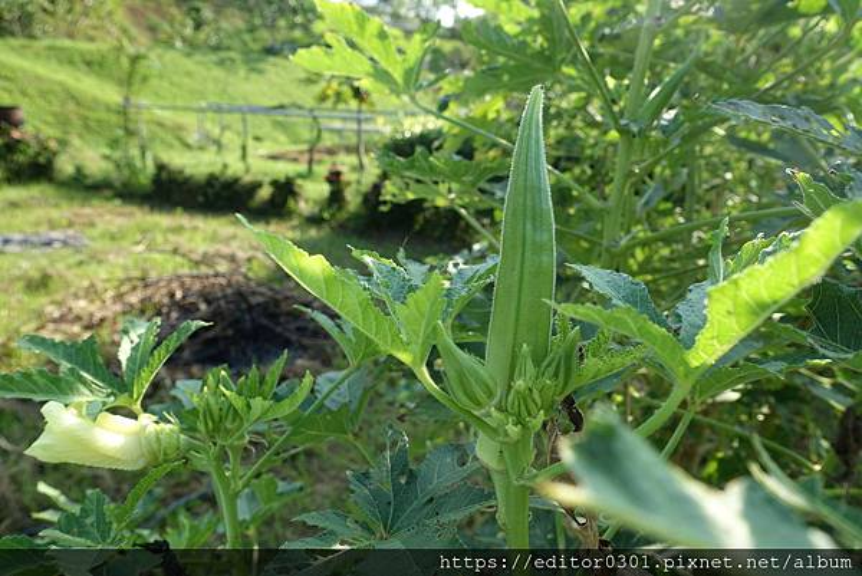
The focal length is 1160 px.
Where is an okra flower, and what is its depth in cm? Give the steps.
Pixel: (104, 440)
Edges: (36, 438), (180, 444)
Size in pixels = sqrt((180 - 36)**2 + (444 - 438)**2) = 144 px
Actual size ~ 6.8 cm
Distance = focal length * actual size / size in pixels = 1160 * 6.8 / 144 = 54.8 cm
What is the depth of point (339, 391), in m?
0.781
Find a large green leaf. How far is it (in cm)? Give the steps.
Pixel: (671, 494)
Edges: (562, 454), (826, 546)
Size in pixels = sqrt((826 - 562)**2 + (546 - 454)**2) = 280 px
Actual size ~ 7.7 cm
Distance = focal length * actual size / size in pixels = 1160 * 7.7 / 280 = 31.9 cm
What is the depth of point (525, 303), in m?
0.532
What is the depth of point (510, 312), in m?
0.534
